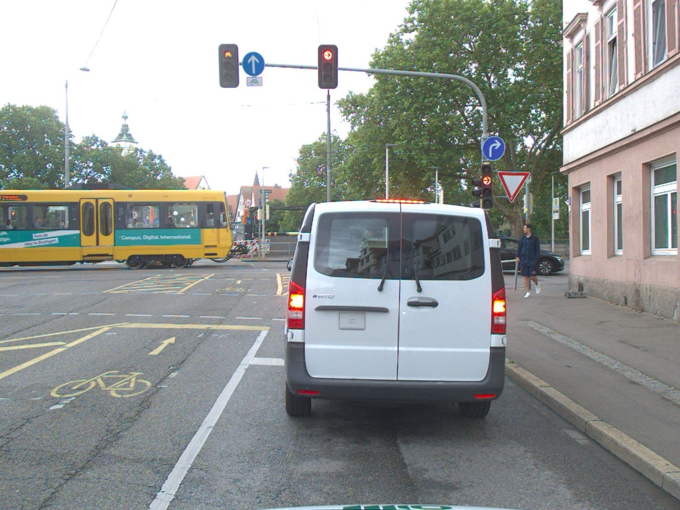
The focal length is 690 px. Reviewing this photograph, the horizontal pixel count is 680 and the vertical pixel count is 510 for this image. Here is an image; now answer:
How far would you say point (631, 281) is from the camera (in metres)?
14.7

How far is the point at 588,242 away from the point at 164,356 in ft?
44.0

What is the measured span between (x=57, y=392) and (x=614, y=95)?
13530 mm

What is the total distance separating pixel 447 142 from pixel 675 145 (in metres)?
30.8

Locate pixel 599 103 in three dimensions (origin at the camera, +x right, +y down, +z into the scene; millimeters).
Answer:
(6187, -3444, 16163)

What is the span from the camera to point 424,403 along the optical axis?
18.1 feet

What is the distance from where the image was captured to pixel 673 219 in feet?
42.6

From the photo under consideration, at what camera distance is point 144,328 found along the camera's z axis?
11.7 meters

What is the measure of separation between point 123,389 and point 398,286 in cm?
347

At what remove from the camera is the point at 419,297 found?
542 centimetres

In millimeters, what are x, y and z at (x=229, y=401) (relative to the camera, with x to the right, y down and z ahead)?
(-1097, 1387, 6852)

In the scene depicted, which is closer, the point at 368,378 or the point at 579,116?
the point at 368,378

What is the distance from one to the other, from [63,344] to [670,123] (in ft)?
35.6

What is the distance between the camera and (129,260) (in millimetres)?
31440

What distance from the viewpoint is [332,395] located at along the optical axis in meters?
5.33

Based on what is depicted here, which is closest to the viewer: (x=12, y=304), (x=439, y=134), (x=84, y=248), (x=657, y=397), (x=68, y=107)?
(x=657, y=397)

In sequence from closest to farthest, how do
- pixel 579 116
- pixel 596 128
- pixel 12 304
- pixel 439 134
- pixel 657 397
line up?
1. pixel 657 397
2. pixel 12 304
3. pixel 596 128
4. pixel 579 116
5. pixel 439 134

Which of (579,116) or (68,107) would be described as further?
(68,107)

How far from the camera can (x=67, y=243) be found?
1207 inches

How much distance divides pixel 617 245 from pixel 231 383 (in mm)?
11614

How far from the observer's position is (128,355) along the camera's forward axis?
9.14 m

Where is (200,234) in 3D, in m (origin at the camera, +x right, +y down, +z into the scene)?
(-6.38, -0.89, 31.65)

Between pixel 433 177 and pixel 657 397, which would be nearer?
pixel 657 397
